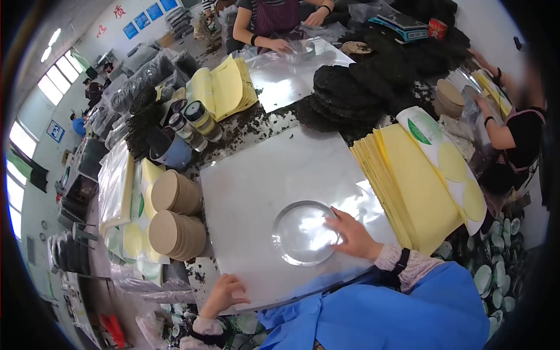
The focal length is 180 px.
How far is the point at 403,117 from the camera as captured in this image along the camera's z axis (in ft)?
1.661

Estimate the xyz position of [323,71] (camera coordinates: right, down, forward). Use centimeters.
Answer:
(15.7, -35.5, 59.3)

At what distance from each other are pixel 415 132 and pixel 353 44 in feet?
2.121

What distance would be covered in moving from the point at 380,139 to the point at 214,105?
0.698 m

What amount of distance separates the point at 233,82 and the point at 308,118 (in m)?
0.446

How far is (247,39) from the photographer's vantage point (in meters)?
0.829

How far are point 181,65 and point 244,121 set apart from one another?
55.10 inches

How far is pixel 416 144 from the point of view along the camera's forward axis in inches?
18.49

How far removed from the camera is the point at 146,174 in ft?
2.068

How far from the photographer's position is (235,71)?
0.849 m

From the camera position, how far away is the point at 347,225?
39.3cm

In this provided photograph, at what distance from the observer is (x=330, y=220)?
40.9 centimetres

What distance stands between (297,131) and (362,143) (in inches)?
8.99

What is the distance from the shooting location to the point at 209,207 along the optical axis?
561 millimetres

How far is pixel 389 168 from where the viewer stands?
44.3 centimetres

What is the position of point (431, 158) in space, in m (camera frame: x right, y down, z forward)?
(0.480, -0.023, 0.426)

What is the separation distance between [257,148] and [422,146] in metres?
0.573

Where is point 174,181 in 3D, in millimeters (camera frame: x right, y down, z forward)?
(-352, 49, 511)
